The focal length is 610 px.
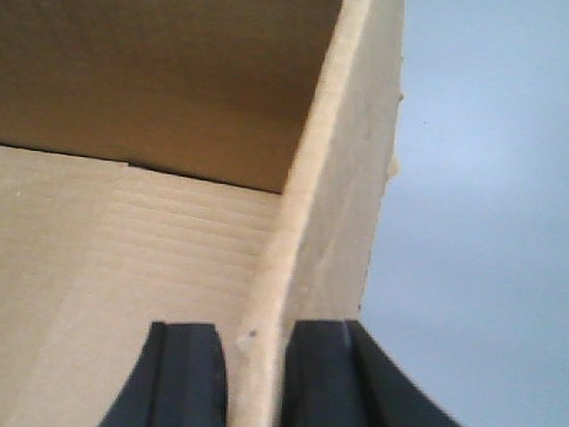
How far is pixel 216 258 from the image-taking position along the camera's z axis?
1.061 ft

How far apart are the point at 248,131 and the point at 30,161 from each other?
0.512 feet

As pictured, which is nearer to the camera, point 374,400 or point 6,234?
point 374,400

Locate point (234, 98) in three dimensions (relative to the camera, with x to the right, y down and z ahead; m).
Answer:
(-0.023, -0.054, 0.283)

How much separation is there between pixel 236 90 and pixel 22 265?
0.162 metres

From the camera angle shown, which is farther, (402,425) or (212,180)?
(212,180)

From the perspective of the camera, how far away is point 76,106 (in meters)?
0.317

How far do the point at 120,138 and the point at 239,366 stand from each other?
0.263 metres

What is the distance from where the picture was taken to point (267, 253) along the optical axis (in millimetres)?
100

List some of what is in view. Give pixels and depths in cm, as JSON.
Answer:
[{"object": "carton", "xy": [42, 265], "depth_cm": 33.3}]

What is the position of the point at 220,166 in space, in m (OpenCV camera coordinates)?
(-0.035, -0.026, 0.331)

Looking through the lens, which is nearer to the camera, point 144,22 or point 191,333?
point 191,333

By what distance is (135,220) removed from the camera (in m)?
0.340

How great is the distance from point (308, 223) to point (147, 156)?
0.839ft

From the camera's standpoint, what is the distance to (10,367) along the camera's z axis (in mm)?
304

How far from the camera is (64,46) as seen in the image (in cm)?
27.7

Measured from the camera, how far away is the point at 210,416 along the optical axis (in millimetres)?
82

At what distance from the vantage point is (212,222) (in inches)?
13.18
